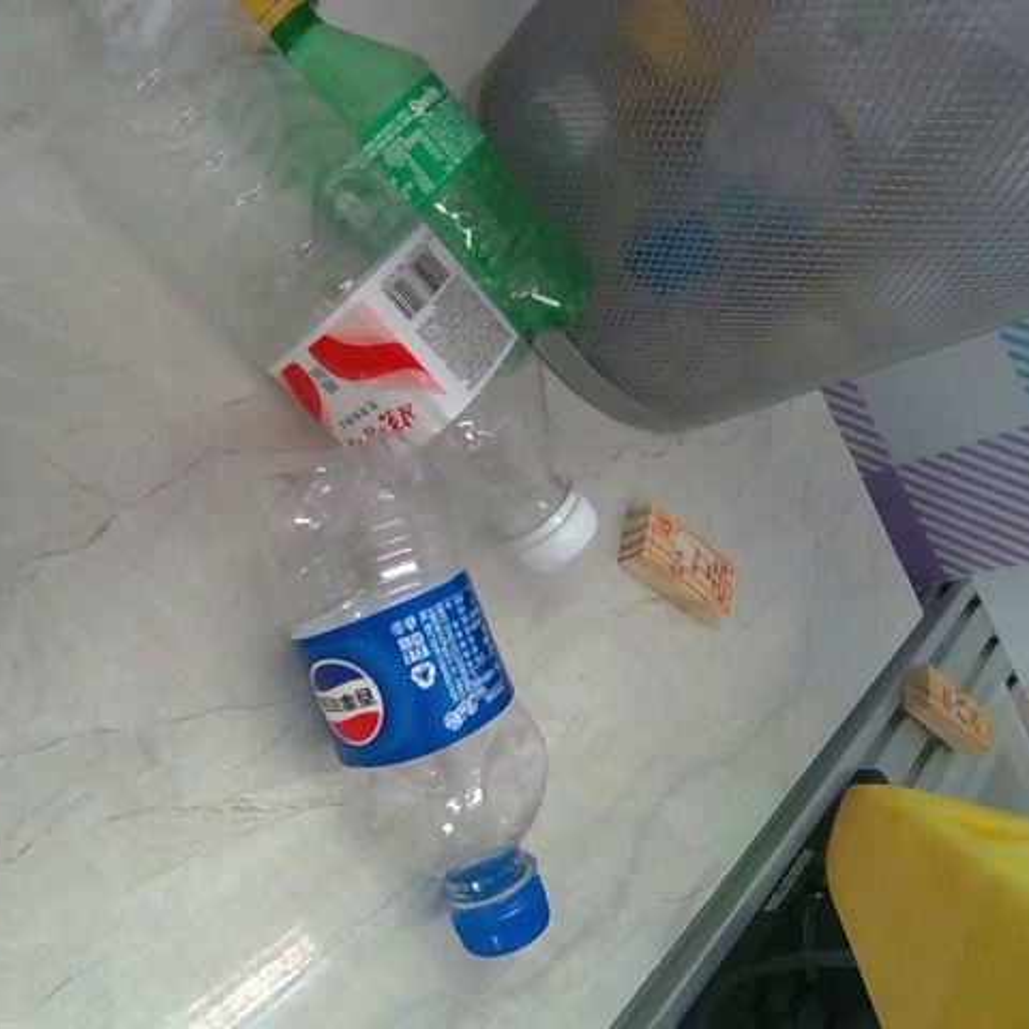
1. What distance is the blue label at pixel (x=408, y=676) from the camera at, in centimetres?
22.8 cm
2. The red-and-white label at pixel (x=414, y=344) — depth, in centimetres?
25.2 cm
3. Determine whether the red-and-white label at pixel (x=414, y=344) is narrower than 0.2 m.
Yes
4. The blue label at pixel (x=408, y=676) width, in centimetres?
5.2 cm
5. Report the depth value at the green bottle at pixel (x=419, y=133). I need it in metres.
0.279 m
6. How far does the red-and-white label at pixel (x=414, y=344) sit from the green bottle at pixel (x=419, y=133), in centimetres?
8.1 cm
